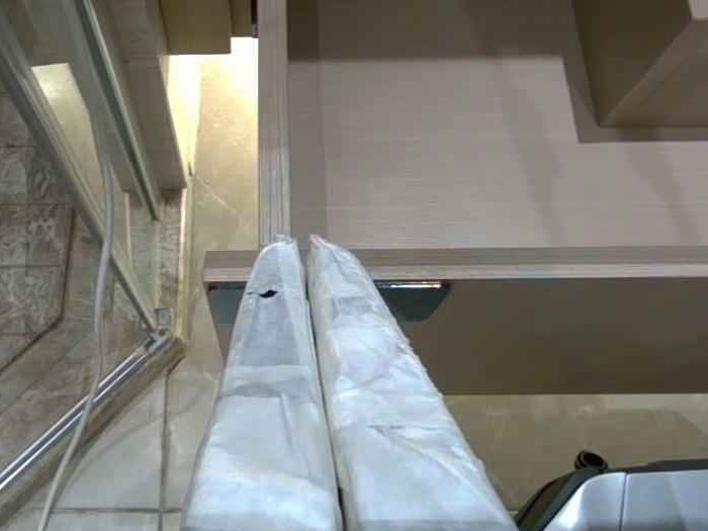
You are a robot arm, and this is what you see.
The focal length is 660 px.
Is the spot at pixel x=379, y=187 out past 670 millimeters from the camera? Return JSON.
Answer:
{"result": false}
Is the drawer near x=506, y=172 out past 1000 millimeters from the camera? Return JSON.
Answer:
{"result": false}
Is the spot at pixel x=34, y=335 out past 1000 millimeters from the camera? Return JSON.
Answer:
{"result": false}
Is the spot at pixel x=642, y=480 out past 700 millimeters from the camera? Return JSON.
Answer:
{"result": false}
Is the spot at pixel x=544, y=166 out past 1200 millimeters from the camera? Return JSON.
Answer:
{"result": false}
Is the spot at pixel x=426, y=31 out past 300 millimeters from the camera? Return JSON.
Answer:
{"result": true}
